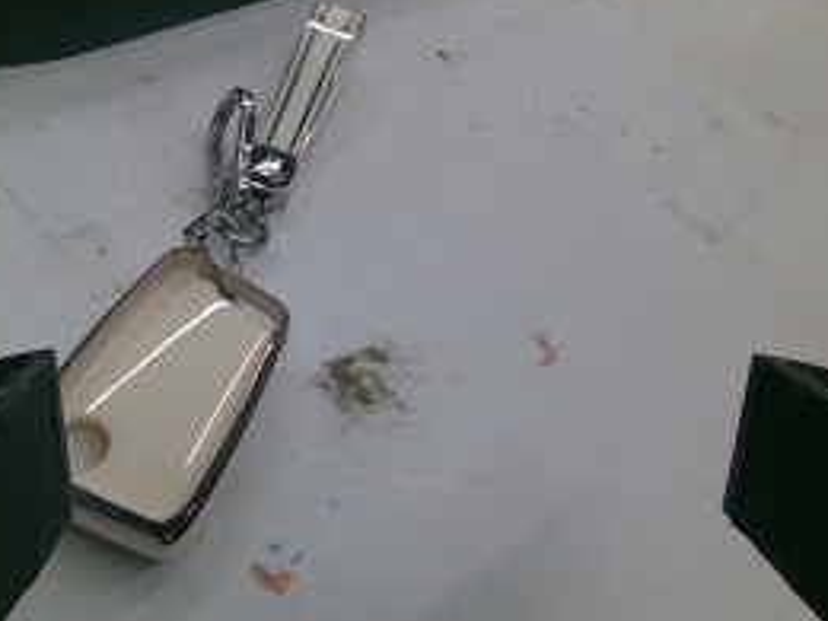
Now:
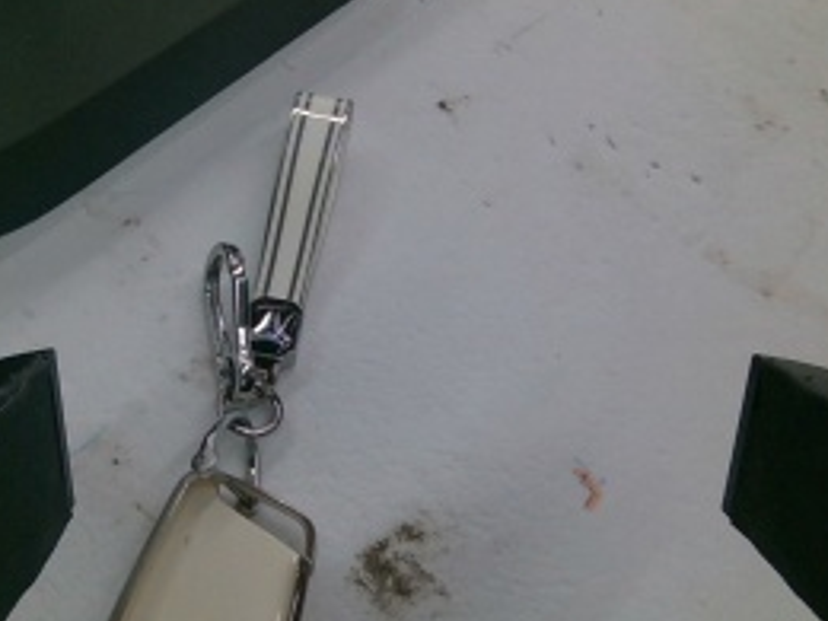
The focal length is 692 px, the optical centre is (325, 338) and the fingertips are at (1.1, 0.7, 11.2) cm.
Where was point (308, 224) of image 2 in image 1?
[311, 103]
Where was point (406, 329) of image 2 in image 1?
[390, 202]
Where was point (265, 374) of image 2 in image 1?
[258, 203]
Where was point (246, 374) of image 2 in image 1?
[242, 192]
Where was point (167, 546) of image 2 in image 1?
[141, 309]
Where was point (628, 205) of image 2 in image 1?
[597, 155]
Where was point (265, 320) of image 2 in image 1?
[265, 161]
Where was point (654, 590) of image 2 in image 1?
[598, 441]
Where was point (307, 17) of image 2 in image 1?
out of view
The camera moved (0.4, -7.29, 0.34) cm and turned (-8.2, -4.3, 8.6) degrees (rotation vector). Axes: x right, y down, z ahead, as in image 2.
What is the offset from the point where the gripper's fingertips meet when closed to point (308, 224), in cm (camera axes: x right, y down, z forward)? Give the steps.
In image 1: (311, 103)
Lens distortion: small
Without the rotation = (311, 103) rotated by (8.2, 4.3, -8.6) degrees = (319, -12)
Parallax in y = -12 − 224 = -236 px
Pixels from centre = -12 − 338 = -350 px
Depth = (focal length × move down − pixels from centre × move ahead) ÷ parallax = (692 × (-7.29) − (-350) × 0.34) ÷ (-236) = (-5044.68 − (-119)) ÷ (-236) = -4925.68 ÷ (-236) = 20.9 cm
Right of the camera = (x − centre x) × depth ÷ focal length = (308 − 325) × 20.9 ÷ 692 = -0.5 cm
Down from the camera = (y − centre y) × depth ÷ focal length = (224 − 338) × 20.9 ÷ 692 = -3.4 cm
Offset = (right, down, depth) − fingertips = (-0.5, -3.4, 20.9) − (1.1, 0.7, 11.2) = (-1.6, -4.1, 9.7) cm
If I closed now, would that point be between the fingertips? no
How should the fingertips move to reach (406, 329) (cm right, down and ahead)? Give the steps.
In image 1: (390, 202)
Lens distortion: small
Without the rotation = (390, 202) rotated by (8.2, 4.3, -8.6) degrees = (417, 81)
Parallax in y = 81 − 329 = -248 px
Pixels from centre = 81 − 338 = -257 px
Depth = (focal length × move down − pixels from centre × move ahead) ÷ parallax = (692 × (-7.29) − (-257) × 0.34) ÷ (-248) = (-5044.68 − (-87.38)) ÷ (-248) = -4957.3 ÷ (-248) = 20.0 cm
Right of the camera = (x − centre x) × depth ÷ focal length = (406 − 325) × 20.0 ÷ 692 = 2.3 cm
Down from the camera = (y − centre y) × depth ÷ focal length = (329 − 338) × 20.0 ÷ 692 = -0.3 cm
Offset = (right, down, depth) − fingertips = (2.3, -0.3, 20.0) − (1.1, 0.7, 11.2) = (1.2, -1.0, 8.8) cm
If I closed now, would that point be between the fingertips? no
